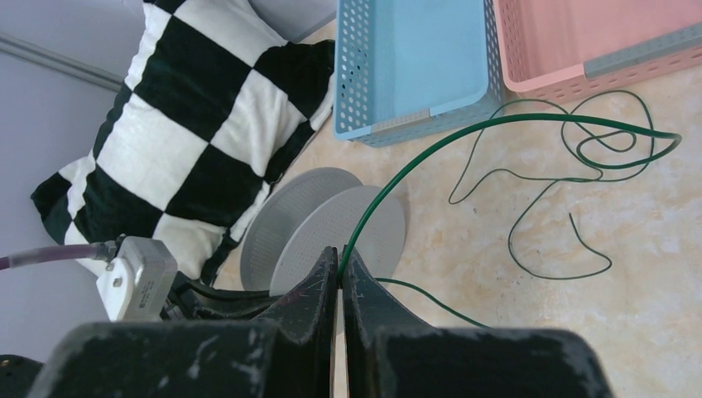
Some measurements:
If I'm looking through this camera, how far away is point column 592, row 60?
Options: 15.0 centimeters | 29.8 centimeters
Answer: 29.8 centimeters
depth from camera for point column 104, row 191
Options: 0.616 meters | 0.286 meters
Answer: 0.616 meters
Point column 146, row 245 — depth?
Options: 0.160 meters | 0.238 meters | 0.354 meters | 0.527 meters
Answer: 0.238 meters
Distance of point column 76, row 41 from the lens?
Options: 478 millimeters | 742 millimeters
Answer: 742 millimeters
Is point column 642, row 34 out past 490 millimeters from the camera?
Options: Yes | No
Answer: No
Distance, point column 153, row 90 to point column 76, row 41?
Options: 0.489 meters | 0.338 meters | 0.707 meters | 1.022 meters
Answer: 0.338 meters
